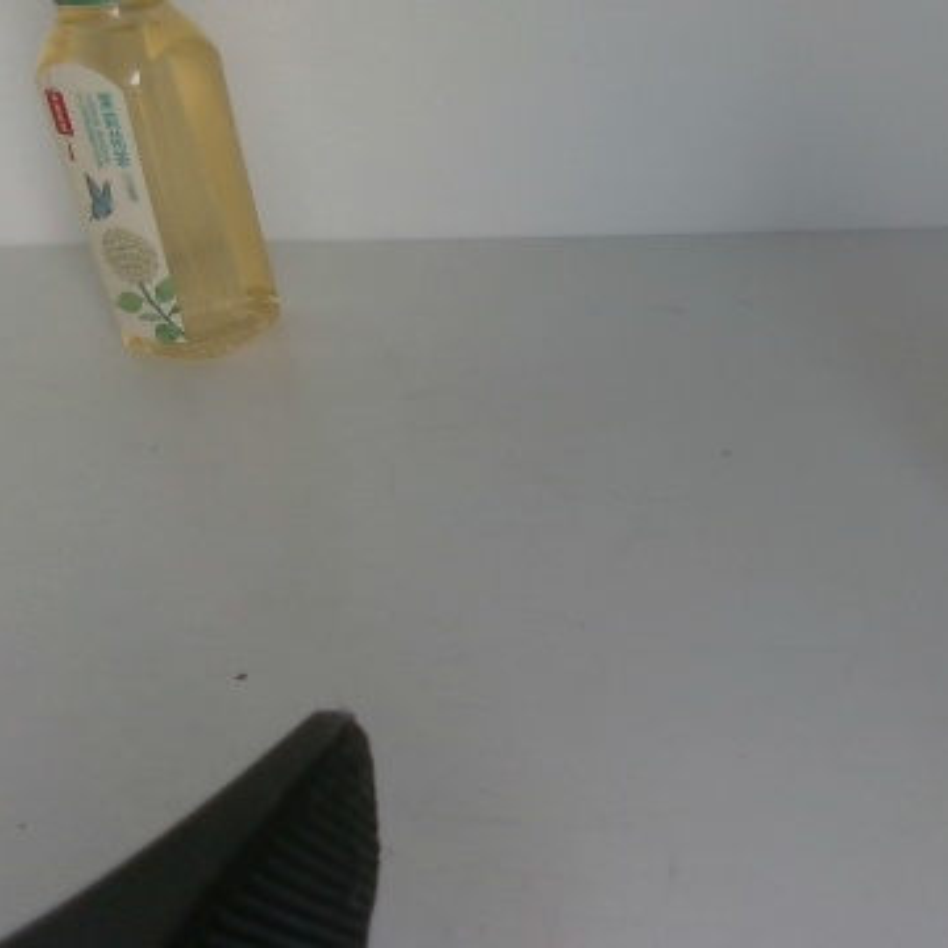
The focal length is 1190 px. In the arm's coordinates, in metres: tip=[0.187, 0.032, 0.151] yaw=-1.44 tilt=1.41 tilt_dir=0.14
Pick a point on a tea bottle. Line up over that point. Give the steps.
Tea bottle: pixel (156, 185)
Where the gripper would land: below the image
Offset right in the image ≈ -0.203 m
Offset up in the image ≈ 0.397 m
Image right, in the arm's axes = (cos(yaw), sin(yaw)) = (cos(-1.44), sin(-1.44)) = (0.130, -0.991)
Image up, in the arm's axes = (-sin(yaw), cos(yaw)) = (0.991, 0.130)
Move = offset right * image right + offset up * image up = -0.203 * (0.130, -0.991) + 0.397 * (0.991, 0.130) = (0.367, 0.253) m
New position = tip + move = (0.187, 0.032) + (0.367, 0.253) = (0.554, 0.285) m
Length of the move = sqrt(0.367^2 + 0.253^2) = 0.446 m
Lined up to begin with (within 0.02 m)? 0.446 >= 0.02, so no
